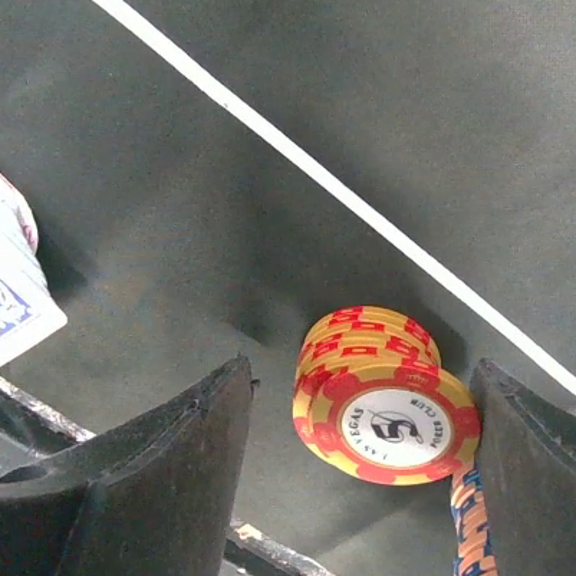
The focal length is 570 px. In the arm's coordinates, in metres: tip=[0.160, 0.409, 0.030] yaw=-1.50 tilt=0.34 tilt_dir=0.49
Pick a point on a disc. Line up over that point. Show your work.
Disc: at (389, 421)
Going straight down, the gripper lands at: (358, 372)
Offset right in the image: about 0.010 m
Offset up in the image: about 0.002 m
Image right, in the arm's axes = (cos(yaw), sin(yaw)) = (cos(-1.50), sin(-1.50)) = (0.071, -0.997)
Image up, in the arm's axes = (-sin(yaw), cos(yaw)) = (0.997, 0.071)
Move = offset right * image right + offset up * image up = 0.010 * (0.071, -0.997) + 0.002 * (0.997, 0.071) = (0.003, -0.010) m
New position = tip + move = (0.160, 0.409) + (0.003, -0.010) = (0.163, 0.399) m
Length of the move = sqrt(0.003^2 + (-0.010)^2) = 0.010 m
Lined up already (within 0.02 m)? 0.010 < 0.02, so yes
